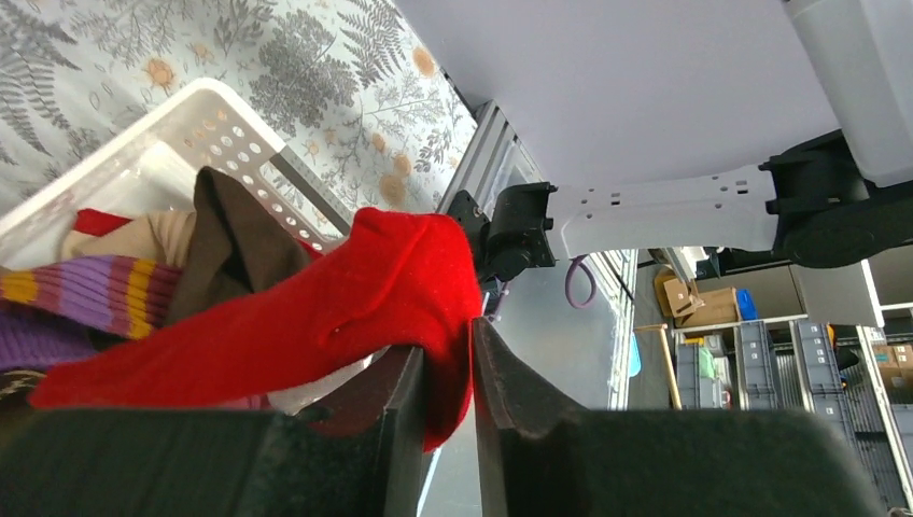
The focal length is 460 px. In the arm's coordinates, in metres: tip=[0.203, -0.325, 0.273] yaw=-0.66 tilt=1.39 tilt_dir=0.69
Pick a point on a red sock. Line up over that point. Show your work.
Red sock: at (388, 293)
Where the gripper would land: (156, 394)
Gap right in the picture ≈ -0.029 m (as if seen from straight overhead; perspective puts the point's pixel right of the landing spot)
Gap up in the picture ≈ 0.002 m
Picture right, in the arm's axes = (cos(yaw), sin(yaw)) = (cos(-0.66), sin(-0.66)) = (0.790, -0.613)
Picture up, in the arm's axes = (-sin(yaw), cos(yaw)) = (0.613, 0.790)
Move = gap right × picture right + gap up × picture up = -0.029 × (0.790, -0.613) + 0.002 × (0.613, 0.790) = (-0.022, 0.019) m
Target = tip + move = (0.203, -0.325) + (-0.022, 0.019) = (0.181, -0.306) m
Length of the move = √((-0.022)² + 0.019²) = 0.029 m
Already lined up (within 0.02 m)? 0.029 ≥ 0.02, so no
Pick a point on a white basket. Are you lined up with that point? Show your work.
White basket: at (204, 129)
Where the gripper would land: (156, 394)
Gap right in the picture ≈ -0.030 m (as if seen from straight overhead; perspective puts the point's pixel right of the landing spot)
Gap up in the picture ≈ 0.172 m
Picture right, in the arm's axes = (cos(yaw), sin(yaw)) = (cos(-0.66), sin(-0.66)) = (0.790, -0.613)
Picture up, in the arm's axes = (-sin(yaw), cos(yaw)) = (0.613, 0.790)
Move = gap right × picture right + gap up × picture up = -0.030 × (0.790, -0.613) + 0.172 × (0.613, 0.790) = (0.082, 0.154) m
Target = tip + move = (0.203, -0.325) + (0.082, 0.154) = (0.285, -0.171) m
Length of the move = √(0.082² + 0.154²) = 0.174 m
Lined up (within 0.02 m)? 0.174 ≥ 0.02, so no
